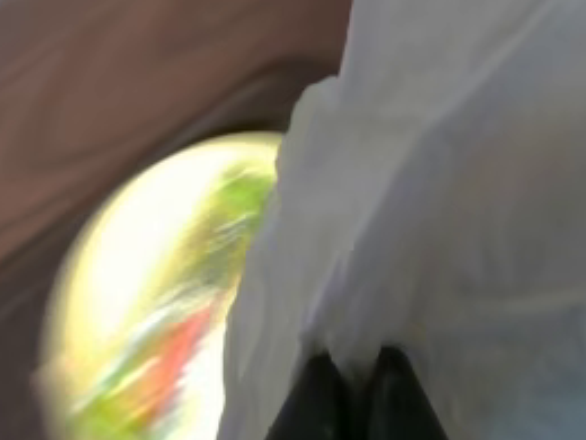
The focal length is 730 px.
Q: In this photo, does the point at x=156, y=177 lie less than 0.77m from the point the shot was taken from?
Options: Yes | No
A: Yes
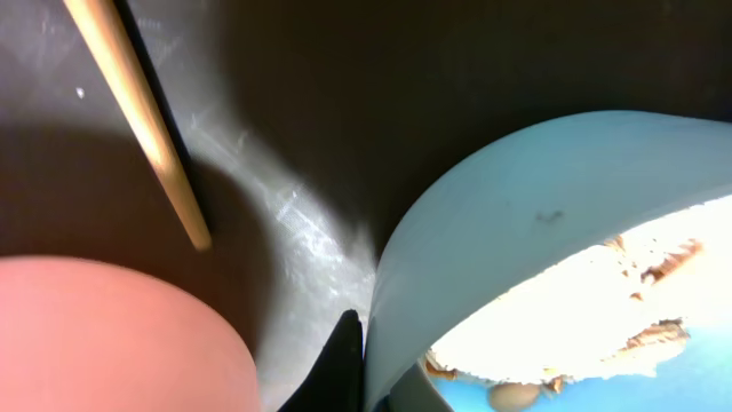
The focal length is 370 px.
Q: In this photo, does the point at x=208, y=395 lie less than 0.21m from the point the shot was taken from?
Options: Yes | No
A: Yes
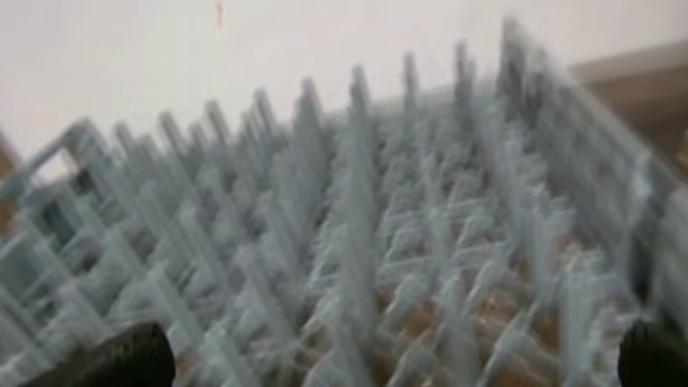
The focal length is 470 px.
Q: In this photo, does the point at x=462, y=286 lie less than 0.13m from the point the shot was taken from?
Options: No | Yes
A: No
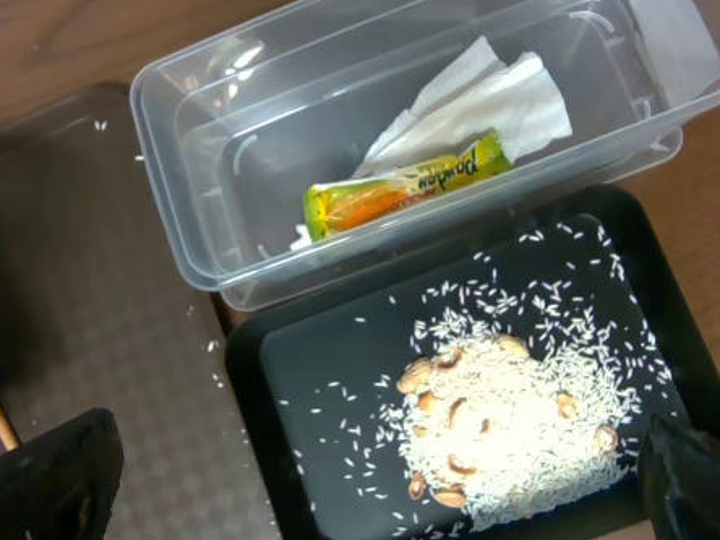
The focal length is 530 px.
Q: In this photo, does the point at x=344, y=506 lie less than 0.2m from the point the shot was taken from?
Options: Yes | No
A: No
